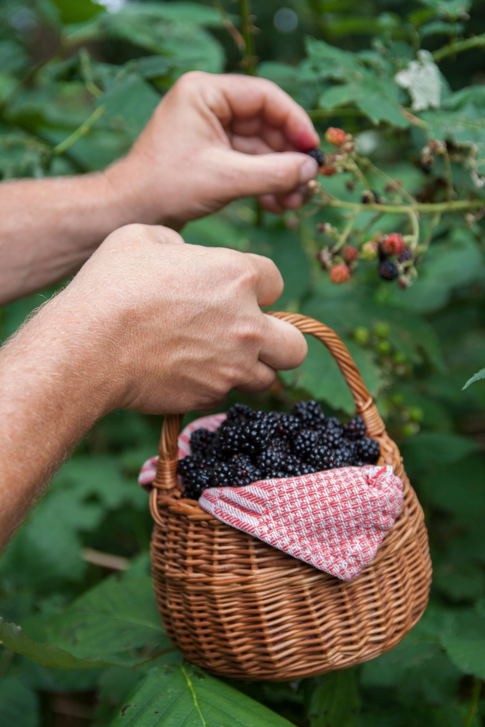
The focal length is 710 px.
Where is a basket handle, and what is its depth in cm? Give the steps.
Location: (342, 363)
Opposite edges: (159, 455), (353, 363)
Span in pixels = sqrt((353 - 159)^2 + (455 - 363)^2) = 215 px
True span: about 14.6 cm
Depth = focal length * true span / span in pixels = 710 * 14.6 / 215 = 48.2 cm
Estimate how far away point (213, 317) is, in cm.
46.6
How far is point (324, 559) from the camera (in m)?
0.42
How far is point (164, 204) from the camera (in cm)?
60.1
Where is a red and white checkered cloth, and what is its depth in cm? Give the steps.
Location: (307, 510)
Opposite edges: (141, 473), (388, 528)
Span in pixels = sqrt((388 - 141)^2 + (528 - 473)^2) = 253 px
True span: about 15.1 cm
Depth = focal length * true span / span in pixels = 710 * 15.1 / 253 = 42.4 cm
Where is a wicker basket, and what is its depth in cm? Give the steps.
Location: (275, 586)
Opposite edges: (158, 595), (426, 549)
Span in pixels = sqrt((426 - 158)^2 + (595 - 549)^2) = 272 px
True span: about 16.7 cm
Depth = focal length * true span / span in pixels = 710 * 16.7 / 272 = 43.6 cm
